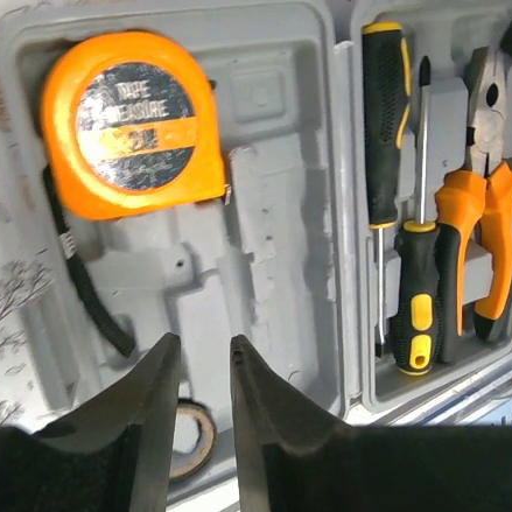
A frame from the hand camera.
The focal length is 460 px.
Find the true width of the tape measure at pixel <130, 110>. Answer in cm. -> about 5.8 centimetres
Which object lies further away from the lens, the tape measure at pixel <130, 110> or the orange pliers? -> the orange pliers
